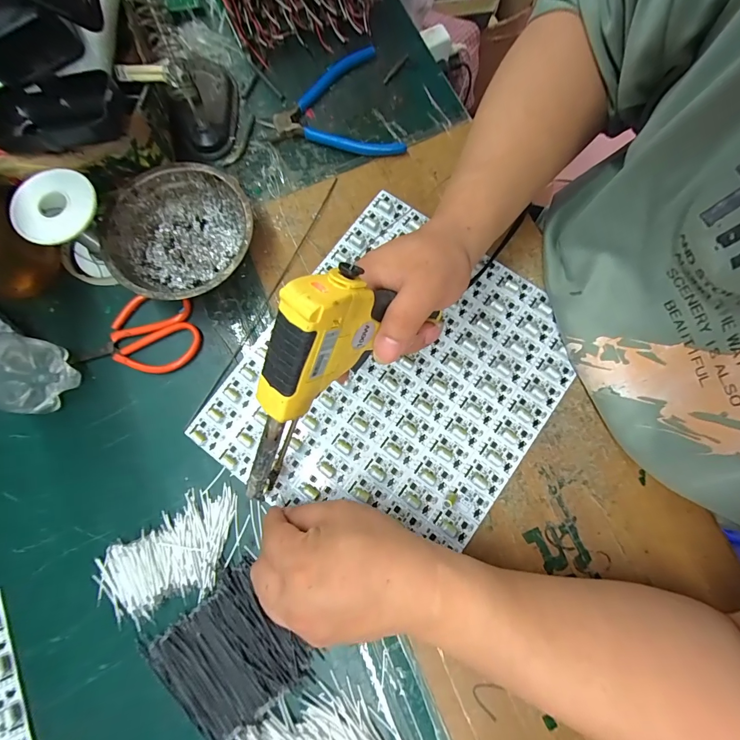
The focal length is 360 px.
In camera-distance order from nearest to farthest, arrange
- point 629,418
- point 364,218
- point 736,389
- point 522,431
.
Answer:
point 736,389 → point 629,418 → point 522,431 → point 364,218

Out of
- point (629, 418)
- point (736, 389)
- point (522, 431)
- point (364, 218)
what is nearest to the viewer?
point (736, 389)

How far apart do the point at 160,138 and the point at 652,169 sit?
0.391 metres

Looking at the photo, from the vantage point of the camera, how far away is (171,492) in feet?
0.998

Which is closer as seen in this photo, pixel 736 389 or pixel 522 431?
pixel 736 389

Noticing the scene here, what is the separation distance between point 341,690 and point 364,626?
116mm

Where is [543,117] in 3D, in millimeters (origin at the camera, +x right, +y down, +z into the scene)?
(128, -186, 264)

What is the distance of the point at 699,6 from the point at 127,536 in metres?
0.516

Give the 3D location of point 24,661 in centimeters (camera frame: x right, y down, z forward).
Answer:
(-26.8, 22.6, 27.8)

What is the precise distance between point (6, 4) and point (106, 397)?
302mm

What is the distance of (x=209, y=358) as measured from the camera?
32.7cm

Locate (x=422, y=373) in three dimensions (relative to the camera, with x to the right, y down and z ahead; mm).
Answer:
(46, 3, 315)

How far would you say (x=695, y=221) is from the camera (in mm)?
209

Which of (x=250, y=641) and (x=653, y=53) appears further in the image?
(x=250, y=641)

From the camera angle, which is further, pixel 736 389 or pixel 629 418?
pixel 629 418

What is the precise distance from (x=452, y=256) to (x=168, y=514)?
30.3cm

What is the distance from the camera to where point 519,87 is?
0.889ft

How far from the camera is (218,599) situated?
28.0 centimetres

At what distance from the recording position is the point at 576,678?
199mm

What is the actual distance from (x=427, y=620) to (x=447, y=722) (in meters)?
0.126

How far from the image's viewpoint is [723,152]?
188mm

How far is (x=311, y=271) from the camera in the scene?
1.110 feet

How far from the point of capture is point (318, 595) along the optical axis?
0.662 ft
